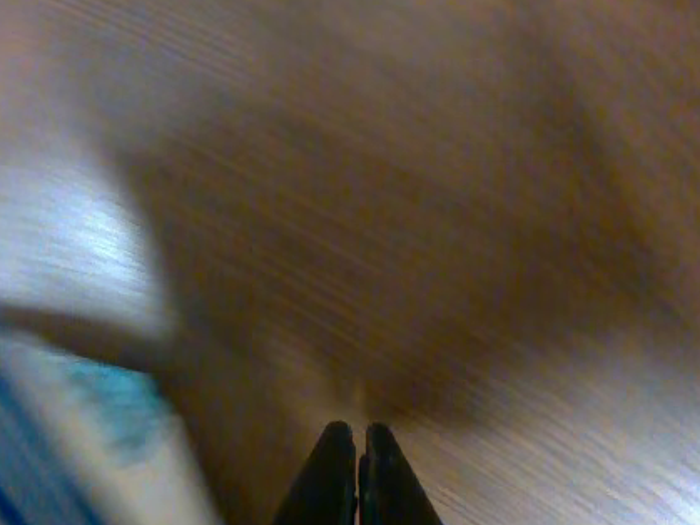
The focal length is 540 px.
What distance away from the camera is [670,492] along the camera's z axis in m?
0.082

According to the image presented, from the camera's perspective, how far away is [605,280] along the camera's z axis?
0.078 m

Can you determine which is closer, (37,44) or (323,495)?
(323,495)

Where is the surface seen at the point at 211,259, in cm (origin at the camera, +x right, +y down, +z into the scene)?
(-3.0, -0.1, 11.6)

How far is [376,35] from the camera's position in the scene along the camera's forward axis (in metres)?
0.085

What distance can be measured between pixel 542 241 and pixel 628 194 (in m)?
0.014

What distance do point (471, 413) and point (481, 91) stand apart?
54 mm

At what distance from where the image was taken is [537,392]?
8.8cm

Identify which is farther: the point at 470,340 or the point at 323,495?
the point at 470,340

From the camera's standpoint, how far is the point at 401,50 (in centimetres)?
8.4

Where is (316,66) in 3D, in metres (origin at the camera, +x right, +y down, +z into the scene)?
(-0.006, -0.033, 0.092)

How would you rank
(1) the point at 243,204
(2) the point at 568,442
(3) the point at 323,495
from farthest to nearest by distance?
1. (1) the point at 243,204
2. (2) the point at 568,442
3. (3) the point at 323,495

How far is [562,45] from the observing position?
0.238ft

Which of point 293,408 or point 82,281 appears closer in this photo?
point 293,408

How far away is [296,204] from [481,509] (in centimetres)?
6.6

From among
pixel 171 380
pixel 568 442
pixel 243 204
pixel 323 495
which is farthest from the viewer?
pixel 171 380

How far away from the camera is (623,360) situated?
80 mm

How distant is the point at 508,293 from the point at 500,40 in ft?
0.125

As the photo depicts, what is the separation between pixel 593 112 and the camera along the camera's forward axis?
0.239 ft

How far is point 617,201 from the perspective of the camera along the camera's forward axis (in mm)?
74

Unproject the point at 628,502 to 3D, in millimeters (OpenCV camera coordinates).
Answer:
(44, 38, 86)

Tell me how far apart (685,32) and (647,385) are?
0.049 m

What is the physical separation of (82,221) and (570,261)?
114mm
